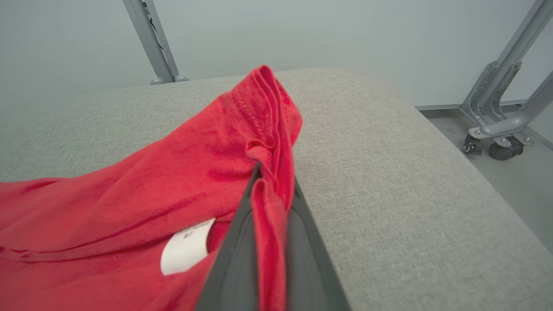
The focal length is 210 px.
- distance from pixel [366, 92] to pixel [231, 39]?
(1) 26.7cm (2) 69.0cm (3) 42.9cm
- 3
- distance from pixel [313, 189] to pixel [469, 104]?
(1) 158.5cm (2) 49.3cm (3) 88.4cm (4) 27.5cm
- 3
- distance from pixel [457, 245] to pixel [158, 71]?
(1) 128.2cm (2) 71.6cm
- 2
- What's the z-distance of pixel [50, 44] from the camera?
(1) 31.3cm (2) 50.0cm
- 2
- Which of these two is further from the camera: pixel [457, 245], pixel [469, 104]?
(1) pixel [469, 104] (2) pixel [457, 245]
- 1
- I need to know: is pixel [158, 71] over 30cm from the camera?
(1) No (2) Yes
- 2
